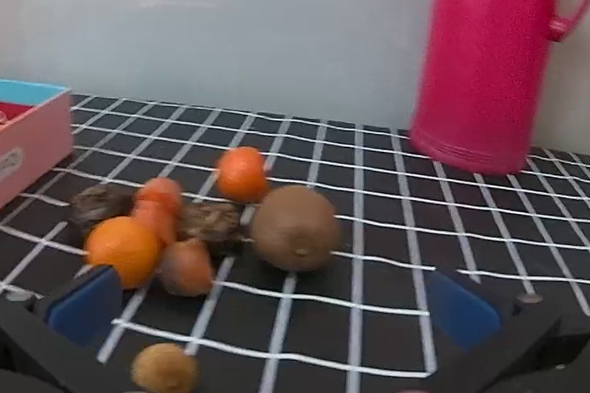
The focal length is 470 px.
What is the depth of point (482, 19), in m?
0.403
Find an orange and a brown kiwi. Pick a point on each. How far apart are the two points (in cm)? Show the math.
Orange: pixel (121, 243), depth ~ 23.8 cm
Brown kiwi: pixel (296, 235), depth ~ 26.0 cm
Offset in the image plane ~ 9.3 cm
Depth offset = 26.0 - 23.8 = 2.2 cm
Total distance = sqrt(offset in the image plane**2 + depth offset**2) = sqrt(9.3**2 + 2.2**2) = 9.6 cm
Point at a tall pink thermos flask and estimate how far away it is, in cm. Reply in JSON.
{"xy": [497, 20], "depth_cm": 39.6}
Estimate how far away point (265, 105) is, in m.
0.578
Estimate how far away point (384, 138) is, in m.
0.503
